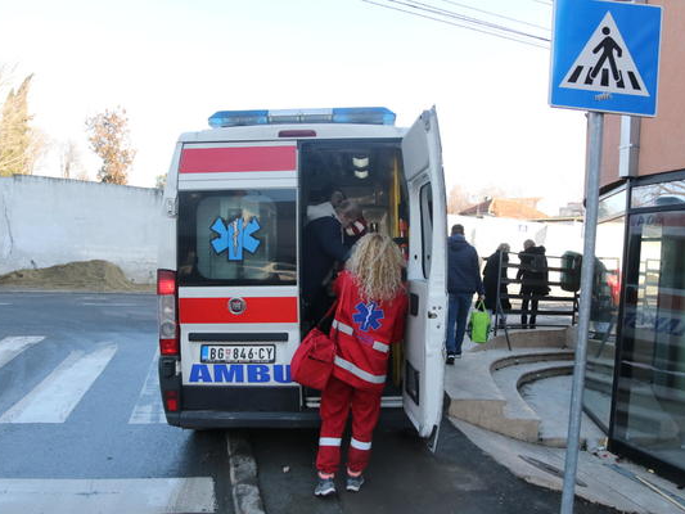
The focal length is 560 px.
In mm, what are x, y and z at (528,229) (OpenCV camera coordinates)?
(8225, -1220, 24480)

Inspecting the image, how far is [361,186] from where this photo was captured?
7197mm

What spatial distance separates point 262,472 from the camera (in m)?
4.03

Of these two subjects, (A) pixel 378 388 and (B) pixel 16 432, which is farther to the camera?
(B) pixel 16 432

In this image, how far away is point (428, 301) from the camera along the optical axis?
3.61 m

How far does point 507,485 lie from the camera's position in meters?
3.78

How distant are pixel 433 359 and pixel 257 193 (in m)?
1.73

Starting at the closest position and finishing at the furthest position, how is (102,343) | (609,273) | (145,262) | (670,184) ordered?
1. (670,184)
2. (609,273)
3. (102,343)
4. (145,262)

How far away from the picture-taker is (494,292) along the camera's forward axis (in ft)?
31.8

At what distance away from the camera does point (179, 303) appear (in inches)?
160

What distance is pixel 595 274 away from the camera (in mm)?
6441

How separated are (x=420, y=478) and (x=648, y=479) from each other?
84.1 inches

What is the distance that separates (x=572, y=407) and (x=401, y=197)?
305 centimetres

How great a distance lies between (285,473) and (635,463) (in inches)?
125

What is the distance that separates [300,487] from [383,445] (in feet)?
3.33

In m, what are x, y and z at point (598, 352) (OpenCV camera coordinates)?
(2.71, 1.01, 5.87)

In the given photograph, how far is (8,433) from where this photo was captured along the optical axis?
188 inches

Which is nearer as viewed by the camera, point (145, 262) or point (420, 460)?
point (420, 460)

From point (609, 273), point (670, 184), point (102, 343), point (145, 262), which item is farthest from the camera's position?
point (145, 262)

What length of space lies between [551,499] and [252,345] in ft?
7.48

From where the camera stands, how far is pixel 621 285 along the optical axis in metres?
5.18

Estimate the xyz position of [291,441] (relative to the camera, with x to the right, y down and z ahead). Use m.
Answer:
(-0.43, 1.54, 4.65)

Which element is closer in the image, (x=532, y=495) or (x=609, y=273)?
(x=532, y=495)
